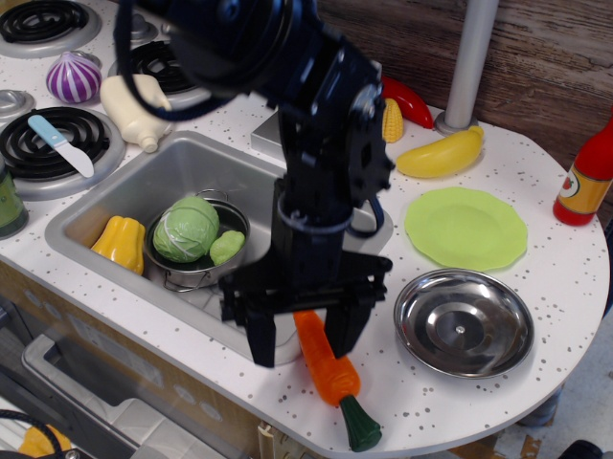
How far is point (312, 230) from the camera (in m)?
0.287
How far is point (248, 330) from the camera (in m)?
0.327
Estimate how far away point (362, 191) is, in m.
0.285
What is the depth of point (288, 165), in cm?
28.7
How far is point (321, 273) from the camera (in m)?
0.318
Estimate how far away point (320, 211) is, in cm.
28.6
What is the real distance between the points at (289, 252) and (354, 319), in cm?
6.7
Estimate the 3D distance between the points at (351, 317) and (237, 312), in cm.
6.7
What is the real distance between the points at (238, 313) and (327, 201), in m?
0.091
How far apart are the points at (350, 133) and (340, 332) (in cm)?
15.0
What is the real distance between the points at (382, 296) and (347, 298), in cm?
2.6
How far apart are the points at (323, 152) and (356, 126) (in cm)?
3.3
